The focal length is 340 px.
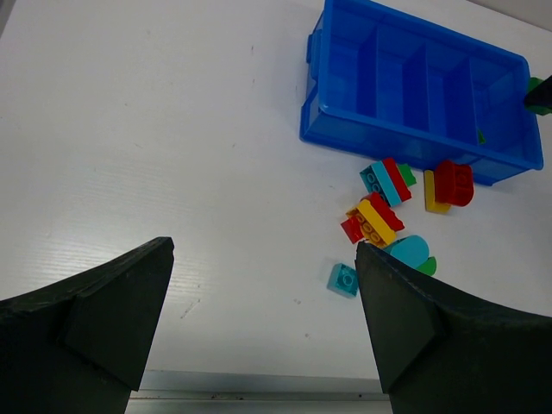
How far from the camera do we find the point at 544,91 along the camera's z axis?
1.385 feet

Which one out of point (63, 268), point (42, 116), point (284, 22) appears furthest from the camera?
point (284, 22)

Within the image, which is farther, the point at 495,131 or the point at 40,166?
the point at 495,131

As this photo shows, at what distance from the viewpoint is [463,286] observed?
0.479 m

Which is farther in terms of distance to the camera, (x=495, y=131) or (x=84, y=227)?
(x=495, y=131)

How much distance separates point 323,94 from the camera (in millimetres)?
400

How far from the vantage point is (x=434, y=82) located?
57.3 cm

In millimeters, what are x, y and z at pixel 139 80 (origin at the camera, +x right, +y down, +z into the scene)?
(-173, -164, 427)

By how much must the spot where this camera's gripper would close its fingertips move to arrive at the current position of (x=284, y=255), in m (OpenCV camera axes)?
(0.016, 0.039, 0.268)

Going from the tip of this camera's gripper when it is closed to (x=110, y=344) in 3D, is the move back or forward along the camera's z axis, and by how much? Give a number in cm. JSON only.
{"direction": "back", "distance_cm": 5.3}

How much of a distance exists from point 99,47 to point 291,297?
15.56 inches

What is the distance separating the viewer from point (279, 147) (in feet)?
1.499

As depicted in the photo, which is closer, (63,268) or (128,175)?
(63,268)

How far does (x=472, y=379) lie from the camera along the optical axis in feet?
0.209

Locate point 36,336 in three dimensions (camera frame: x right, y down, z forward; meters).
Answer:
(-0.047, 0.025, 0.066)

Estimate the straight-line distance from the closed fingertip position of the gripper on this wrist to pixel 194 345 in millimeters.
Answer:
261

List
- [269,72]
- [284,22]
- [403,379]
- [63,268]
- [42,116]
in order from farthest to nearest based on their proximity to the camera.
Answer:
[284,22] > [269,72] > [42,116] > [63,268] > [403,379]

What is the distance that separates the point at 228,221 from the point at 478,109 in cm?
48.0

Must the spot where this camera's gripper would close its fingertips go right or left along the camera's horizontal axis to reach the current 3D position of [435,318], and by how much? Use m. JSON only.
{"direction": "right", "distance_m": 0.042}

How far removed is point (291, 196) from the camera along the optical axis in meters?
0.442

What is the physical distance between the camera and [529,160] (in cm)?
48.5

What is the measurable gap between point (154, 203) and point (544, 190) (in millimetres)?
633

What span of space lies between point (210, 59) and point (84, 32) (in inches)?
6.29

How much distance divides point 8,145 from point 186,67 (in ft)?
0.744

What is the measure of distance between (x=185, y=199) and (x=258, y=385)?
226mm

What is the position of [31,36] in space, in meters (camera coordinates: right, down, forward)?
(-0.295, -0.209, 0.404)

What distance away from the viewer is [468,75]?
530 mm
